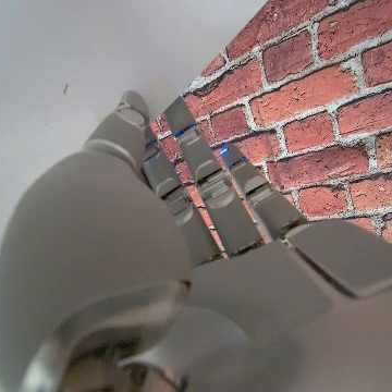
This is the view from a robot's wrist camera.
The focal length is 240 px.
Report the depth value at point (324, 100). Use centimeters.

47 centimeters

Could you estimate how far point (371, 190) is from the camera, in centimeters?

48 centimeters

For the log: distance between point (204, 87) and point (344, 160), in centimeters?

32 centimeters

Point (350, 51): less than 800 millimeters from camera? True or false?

true

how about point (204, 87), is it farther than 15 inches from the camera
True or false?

true

